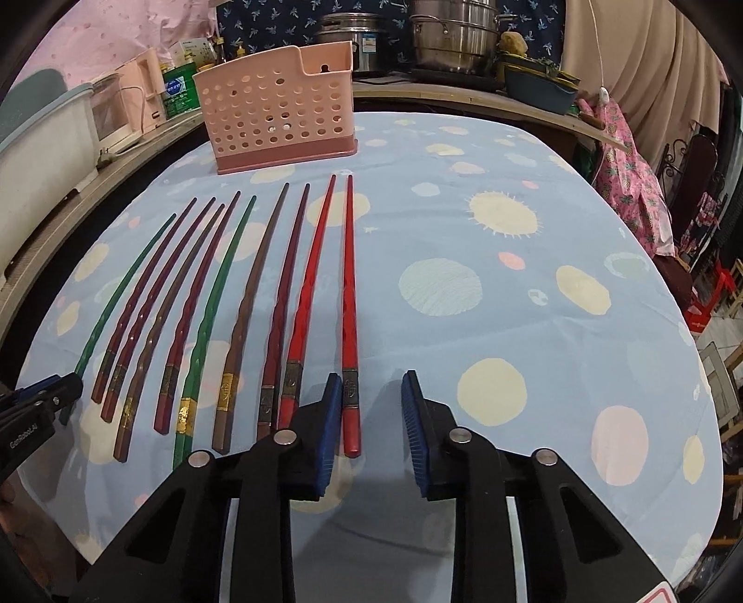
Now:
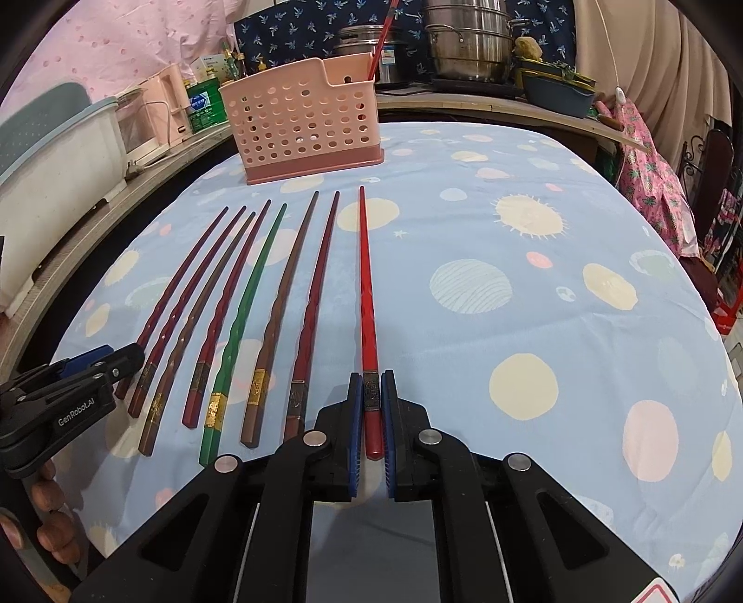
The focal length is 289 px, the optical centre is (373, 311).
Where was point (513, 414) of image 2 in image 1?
[481, 419]
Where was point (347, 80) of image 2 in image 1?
[324, 69]
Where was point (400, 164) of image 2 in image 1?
[373, 156]
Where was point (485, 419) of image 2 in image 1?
hidden
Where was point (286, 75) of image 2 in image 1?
[261, 63]
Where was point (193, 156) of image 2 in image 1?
[165, 144]
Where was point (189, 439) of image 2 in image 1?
[161, 444]
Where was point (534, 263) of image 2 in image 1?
[507, 264]
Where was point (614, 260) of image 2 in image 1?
[588, 262]
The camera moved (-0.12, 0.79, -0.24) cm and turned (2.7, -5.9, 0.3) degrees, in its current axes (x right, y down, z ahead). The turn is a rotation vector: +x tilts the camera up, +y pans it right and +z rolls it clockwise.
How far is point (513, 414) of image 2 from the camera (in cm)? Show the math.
Match in image 1: (481, 419)
Lens distortion: too large to triangulate
Depth by eye ~ 11.0 cm
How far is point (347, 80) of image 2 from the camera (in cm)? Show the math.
Match in image 1: (324, 69)
Lens distortion: too large to triangulate
Depth by eye ~ 27.9 cm
